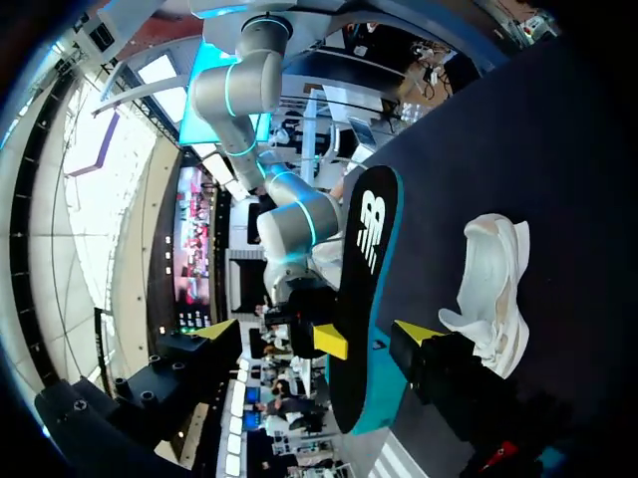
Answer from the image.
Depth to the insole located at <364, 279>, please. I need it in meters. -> about 0.151 m
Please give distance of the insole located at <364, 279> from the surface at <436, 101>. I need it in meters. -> about 1.744 m
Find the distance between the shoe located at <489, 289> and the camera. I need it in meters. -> about 0.237 m
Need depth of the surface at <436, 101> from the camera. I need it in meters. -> about 1.148 m
